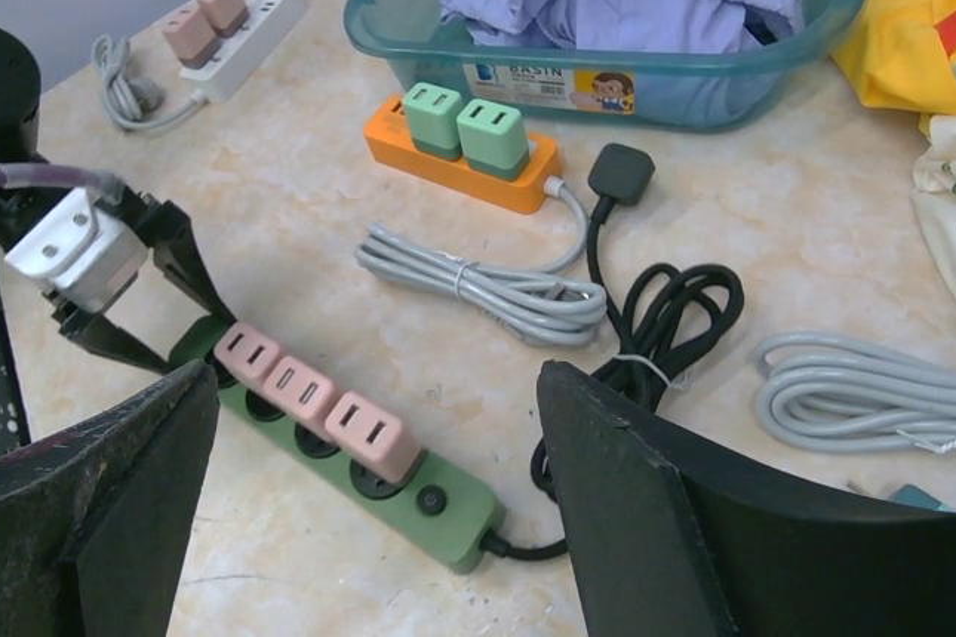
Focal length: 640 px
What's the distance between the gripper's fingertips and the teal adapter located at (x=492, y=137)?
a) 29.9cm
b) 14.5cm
a
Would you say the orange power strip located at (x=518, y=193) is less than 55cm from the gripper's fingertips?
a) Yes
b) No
a
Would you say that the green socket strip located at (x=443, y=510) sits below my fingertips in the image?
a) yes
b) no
a
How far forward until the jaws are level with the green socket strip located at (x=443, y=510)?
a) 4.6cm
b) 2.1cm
a
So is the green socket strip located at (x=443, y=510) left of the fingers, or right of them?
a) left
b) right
b
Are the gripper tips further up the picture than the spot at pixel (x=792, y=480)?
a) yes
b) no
a
